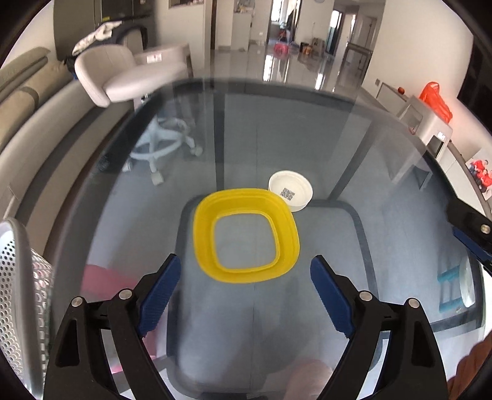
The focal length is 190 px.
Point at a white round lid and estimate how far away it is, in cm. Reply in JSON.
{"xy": [291, 189], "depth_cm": 16.5}
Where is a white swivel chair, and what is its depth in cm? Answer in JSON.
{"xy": [123, 77], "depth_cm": 45.0}
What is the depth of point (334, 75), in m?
2.499
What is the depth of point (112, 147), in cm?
20.1
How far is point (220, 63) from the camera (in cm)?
204.5
